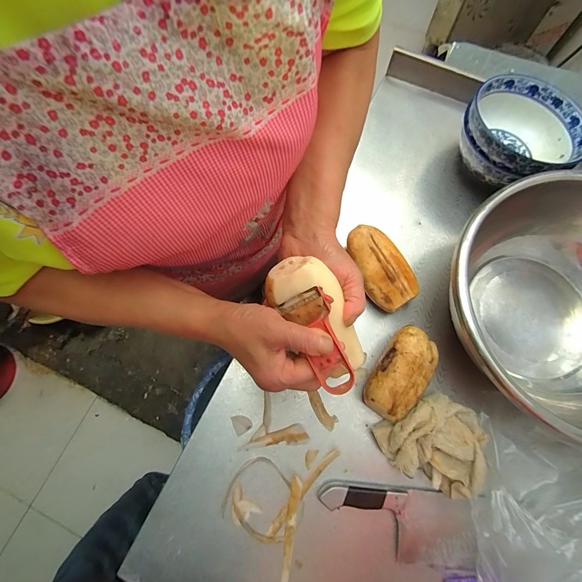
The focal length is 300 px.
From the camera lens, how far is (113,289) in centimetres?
28.0

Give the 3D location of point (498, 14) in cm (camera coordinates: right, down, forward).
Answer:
(101.1, -134.6, 144.2)

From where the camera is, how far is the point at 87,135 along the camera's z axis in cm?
17.0

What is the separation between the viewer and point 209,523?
411mm

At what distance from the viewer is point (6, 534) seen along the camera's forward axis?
1065mm

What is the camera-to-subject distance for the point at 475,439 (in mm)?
404

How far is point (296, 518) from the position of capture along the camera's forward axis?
41.3 cm

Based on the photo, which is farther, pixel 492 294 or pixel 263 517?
pixel 492 294

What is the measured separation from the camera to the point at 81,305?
0.915 ft

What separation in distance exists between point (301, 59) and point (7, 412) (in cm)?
168.7

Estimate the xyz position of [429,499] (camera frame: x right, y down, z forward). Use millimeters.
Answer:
(195, 294, 418)

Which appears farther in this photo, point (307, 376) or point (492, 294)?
point (492, 294)

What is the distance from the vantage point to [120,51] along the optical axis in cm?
14.9

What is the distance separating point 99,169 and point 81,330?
1.329 meters

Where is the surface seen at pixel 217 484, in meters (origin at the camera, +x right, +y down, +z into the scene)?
(-0.106, 0.279, 0.427)

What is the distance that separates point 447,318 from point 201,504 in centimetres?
47.7

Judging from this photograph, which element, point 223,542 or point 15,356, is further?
point 15,356

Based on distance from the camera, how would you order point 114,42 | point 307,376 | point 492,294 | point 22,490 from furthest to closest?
point 22,490 > point 492,294 > point 307,376 > point 114,42

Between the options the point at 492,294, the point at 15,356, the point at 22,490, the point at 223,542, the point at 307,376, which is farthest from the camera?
the point at 15,356

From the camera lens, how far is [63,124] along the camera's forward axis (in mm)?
161

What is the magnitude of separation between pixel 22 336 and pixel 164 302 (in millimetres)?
1397

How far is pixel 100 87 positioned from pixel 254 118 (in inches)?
3.64

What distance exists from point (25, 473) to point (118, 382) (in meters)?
0.477
